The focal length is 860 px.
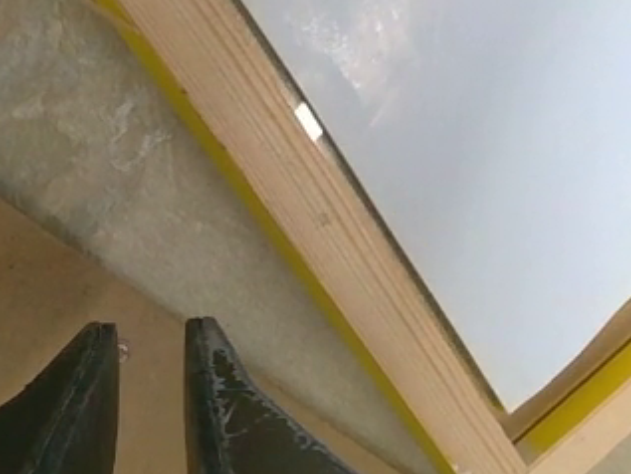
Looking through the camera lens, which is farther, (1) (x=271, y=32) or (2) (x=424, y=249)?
(2) (x=424, y=249)

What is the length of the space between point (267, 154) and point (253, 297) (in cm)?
4.0

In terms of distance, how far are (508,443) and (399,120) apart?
7.8 cm

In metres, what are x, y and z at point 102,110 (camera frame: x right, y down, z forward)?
(-0.041, -0.024, 0.160)

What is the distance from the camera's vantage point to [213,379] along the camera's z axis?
11.0 centimetres

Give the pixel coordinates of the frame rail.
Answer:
[217,44]

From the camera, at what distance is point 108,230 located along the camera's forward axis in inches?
6.61

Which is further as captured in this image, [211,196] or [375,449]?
[375,449]

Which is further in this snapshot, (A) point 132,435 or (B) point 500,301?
(B) point 500,301

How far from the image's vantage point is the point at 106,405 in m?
0.114

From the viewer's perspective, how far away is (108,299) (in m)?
0.170

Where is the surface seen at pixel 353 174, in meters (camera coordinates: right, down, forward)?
(0.008, -0.014, 0.188)

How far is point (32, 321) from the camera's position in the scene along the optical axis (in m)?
0.165

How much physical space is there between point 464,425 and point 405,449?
25 mm

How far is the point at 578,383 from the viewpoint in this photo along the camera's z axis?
0.732ft

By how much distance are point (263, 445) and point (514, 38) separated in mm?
133

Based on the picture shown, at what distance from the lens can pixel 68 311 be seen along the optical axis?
0.549 ft

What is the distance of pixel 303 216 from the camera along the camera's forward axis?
0.541 feet
